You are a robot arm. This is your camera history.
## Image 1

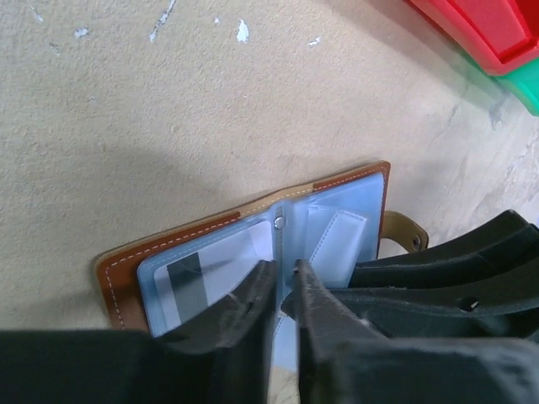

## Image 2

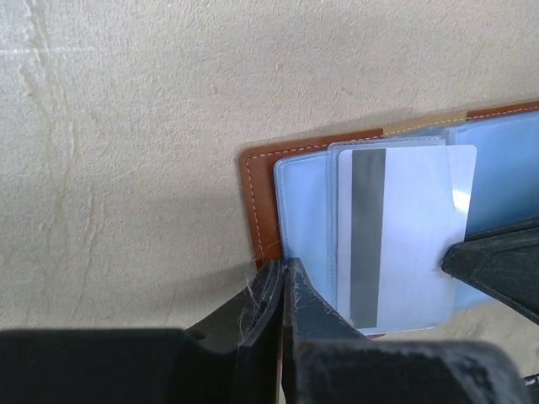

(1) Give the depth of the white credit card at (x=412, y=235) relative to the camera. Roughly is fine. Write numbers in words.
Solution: Six inches.
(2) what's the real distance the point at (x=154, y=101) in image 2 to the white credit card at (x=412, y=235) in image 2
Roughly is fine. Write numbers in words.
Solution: Four inches.
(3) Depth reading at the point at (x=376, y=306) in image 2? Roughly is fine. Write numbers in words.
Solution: Six inches.
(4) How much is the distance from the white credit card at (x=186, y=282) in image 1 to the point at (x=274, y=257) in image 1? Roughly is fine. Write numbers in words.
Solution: Two inches.
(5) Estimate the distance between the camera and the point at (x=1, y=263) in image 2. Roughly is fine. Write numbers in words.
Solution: Five inches.
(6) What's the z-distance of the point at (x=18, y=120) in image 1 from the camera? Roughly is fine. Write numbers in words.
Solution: Four inches.
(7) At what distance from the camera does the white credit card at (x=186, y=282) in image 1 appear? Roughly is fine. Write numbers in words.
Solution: Six inches.
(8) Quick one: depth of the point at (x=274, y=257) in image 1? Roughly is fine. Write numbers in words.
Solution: Seven inches.
